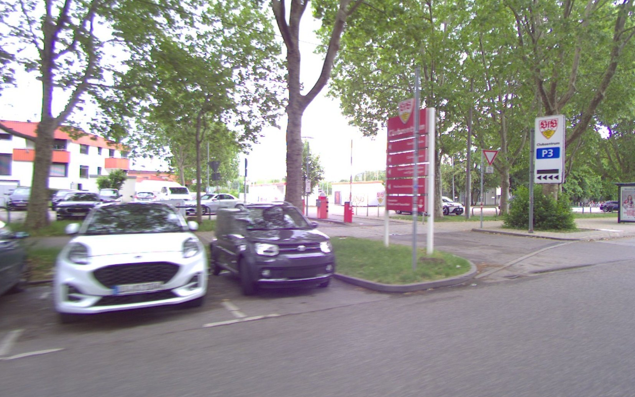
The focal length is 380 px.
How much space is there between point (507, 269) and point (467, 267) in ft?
4.03

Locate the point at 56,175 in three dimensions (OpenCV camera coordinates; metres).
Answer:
(-27.71, -2.34, 40.94)

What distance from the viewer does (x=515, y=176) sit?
195 ft

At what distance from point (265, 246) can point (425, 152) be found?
5.23 m

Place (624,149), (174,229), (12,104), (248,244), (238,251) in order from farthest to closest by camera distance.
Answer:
(624,149) → (12,104) → (238,251) → (248,244) → (174,229)

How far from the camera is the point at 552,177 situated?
602 inches

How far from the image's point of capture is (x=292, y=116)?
432 inches

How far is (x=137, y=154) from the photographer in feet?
119

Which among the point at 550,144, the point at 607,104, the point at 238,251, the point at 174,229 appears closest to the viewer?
the point at 174,229

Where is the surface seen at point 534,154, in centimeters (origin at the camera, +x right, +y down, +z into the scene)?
(926, -180, 1578)

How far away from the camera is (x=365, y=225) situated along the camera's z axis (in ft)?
59.0

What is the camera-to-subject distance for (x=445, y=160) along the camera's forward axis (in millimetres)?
56477

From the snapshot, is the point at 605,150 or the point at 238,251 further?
the point at 605,150

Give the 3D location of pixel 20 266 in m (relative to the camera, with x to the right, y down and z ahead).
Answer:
(-5.36, 1.18, 6.99)

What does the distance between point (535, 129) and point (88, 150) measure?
47686 millimetres

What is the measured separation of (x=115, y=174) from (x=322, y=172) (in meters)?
21.0

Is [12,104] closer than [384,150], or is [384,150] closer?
[384,150]

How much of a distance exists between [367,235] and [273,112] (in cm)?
912

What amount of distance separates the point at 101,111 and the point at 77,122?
1.54 meters

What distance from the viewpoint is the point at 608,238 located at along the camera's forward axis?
14009mm

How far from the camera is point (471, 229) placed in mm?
17068

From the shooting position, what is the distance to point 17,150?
129ft
